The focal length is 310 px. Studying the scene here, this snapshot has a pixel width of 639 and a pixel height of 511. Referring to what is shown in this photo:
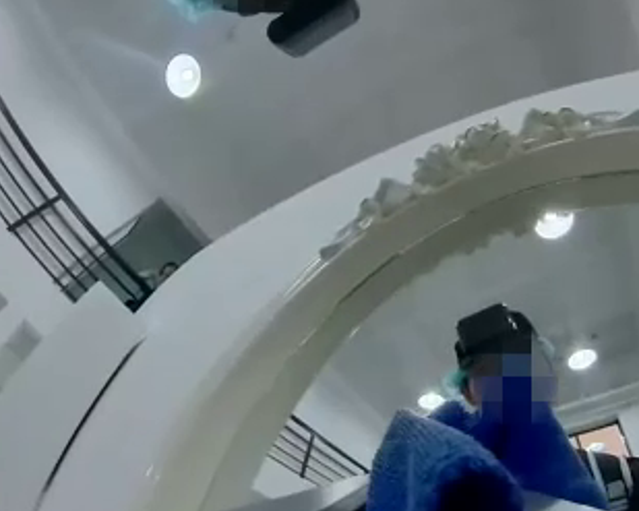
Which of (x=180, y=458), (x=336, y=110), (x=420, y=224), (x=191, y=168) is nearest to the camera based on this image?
(x=180, y=458)

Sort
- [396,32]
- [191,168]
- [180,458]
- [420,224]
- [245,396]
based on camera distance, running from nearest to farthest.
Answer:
[180,458] < [245,396] < [420,224] < [396,32] < [191,168]

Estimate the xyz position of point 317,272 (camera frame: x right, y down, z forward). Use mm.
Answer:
(-2, 14, 279)

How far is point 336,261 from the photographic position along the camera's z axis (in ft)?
0.918

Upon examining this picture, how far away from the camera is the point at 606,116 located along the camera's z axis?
17.6 centimetres

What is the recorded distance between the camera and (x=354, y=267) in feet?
0.913

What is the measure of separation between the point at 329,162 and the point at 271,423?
4.064 metres

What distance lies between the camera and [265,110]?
12.603 feet

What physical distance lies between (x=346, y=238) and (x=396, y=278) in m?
0.058

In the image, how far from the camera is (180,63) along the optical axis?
366.3cm

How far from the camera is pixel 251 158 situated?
4.207 meters

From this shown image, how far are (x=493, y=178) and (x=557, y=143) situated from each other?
0.062m

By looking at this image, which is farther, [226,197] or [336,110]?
[226,197]

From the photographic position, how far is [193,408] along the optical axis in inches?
8.46

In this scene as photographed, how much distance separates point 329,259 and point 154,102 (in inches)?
186.71

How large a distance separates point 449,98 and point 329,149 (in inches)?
60.89

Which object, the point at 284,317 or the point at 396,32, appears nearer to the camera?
the point at 284,317

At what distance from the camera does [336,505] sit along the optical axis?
73mm

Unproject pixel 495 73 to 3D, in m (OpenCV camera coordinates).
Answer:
(1.767, -2.107, 2.964)

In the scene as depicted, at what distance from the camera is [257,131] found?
157.87 inches

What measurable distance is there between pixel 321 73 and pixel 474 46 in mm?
1668

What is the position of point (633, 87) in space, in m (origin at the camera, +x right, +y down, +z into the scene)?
(0.508, -0.334, 0.357)

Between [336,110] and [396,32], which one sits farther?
[336,110]
